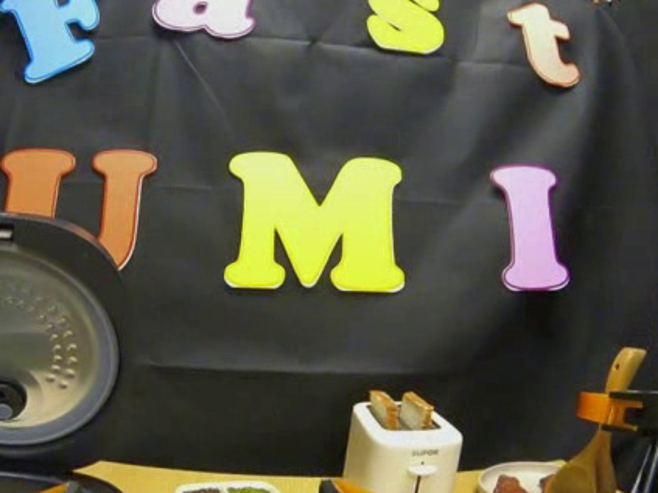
Question: Can you tell me which is farther away, the white toaster or point column 193, row 27? Return JSON.
Answer: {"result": "point column 193, row 27"}

